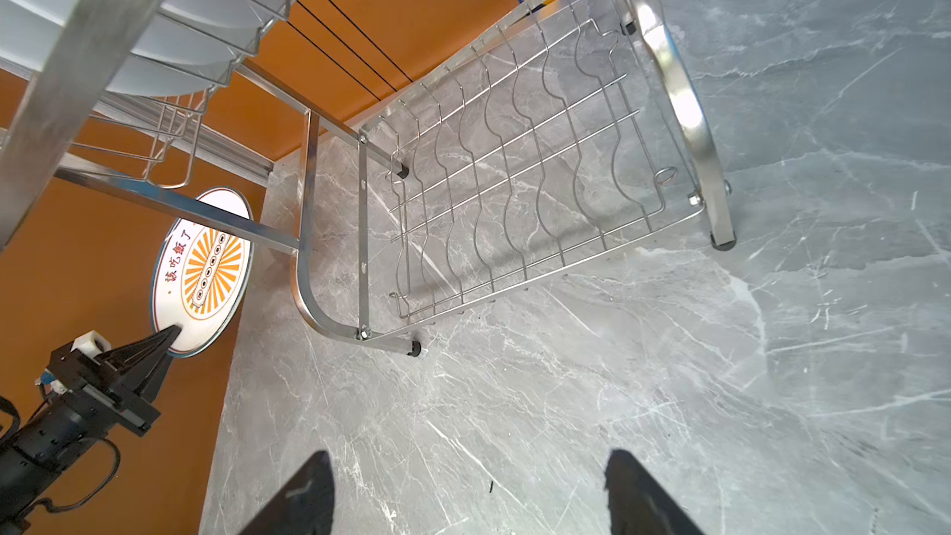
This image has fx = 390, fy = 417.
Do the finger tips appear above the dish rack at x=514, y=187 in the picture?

No.

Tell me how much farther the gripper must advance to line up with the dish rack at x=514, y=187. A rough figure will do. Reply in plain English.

Moving straight along its axis, the tool tip reaches the level of the dish rack at x=514, y=187 after 13 inches.

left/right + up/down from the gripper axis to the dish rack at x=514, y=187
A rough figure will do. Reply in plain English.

Aligning the claw with the dish rack at x=514, y=187 in the gripper's frame takes 2 inches right and 2 inches down.

